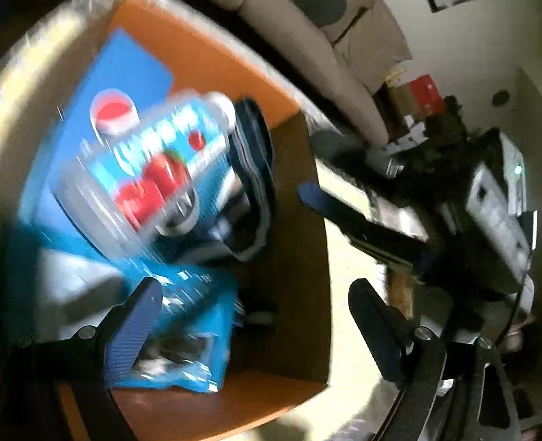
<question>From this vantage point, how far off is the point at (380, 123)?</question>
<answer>1444 millimetres</answer>
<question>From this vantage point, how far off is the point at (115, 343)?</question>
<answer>65 millimetres</answer>
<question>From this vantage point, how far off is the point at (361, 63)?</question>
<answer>1283 millimetres</answer>
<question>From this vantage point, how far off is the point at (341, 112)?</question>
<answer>1114 millimetres</answer>
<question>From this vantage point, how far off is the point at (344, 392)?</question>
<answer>383 millimetres</answer>
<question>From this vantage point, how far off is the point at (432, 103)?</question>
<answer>1737 millimetres</answer>
